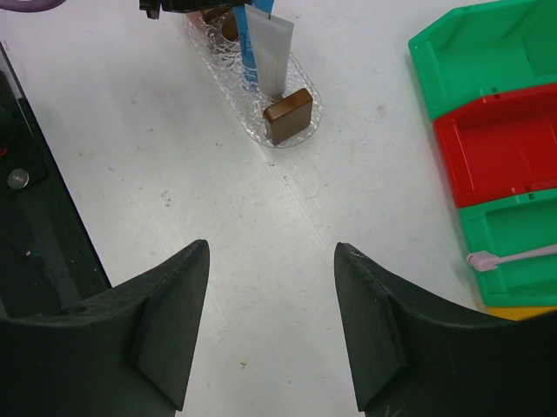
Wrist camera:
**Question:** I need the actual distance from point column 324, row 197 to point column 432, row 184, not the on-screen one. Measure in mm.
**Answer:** I get 147 mm.

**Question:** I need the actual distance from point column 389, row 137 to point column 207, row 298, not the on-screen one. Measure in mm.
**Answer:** I get 328 mm.

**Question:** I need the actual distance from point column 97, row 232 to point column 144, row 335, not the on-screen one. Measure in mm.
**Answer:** I get 442 mm.

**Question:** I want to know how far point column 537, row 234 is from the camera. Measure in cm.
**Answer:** Roughly 43.9 cm from the viewpoint.

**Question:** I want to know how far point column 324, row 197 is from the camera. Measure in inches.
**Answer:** Around 18.2 in.

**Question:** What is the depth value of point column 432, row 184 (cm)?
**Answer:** Estimated at 46.0 cm.

